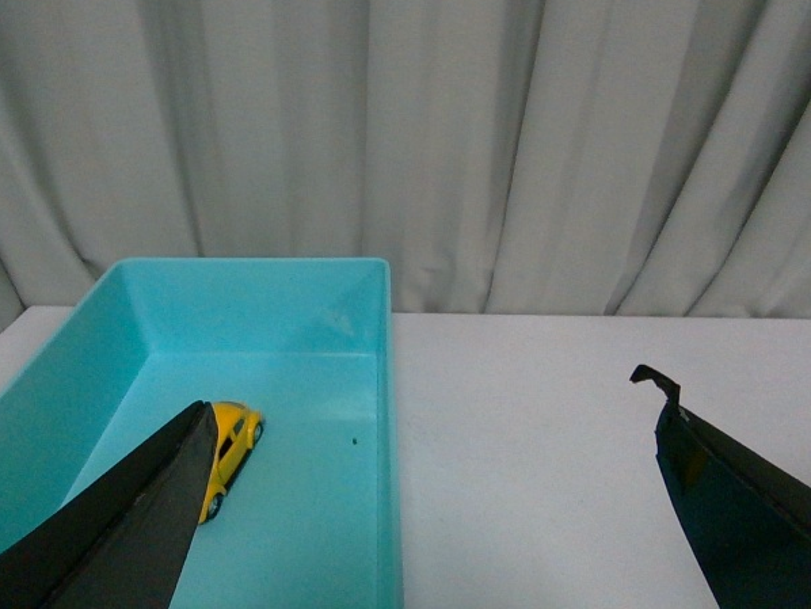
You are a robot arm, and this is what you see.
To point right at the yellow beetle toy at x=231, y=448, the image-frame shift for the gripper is down.
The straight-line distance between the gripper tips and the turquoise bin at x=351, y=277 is 352 mm.
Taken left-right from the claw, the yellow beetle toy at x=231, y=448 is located 106 mm to the left.
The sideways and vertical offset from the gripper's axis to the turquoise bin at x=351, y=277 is 29 mm to the left and 146 mm down.
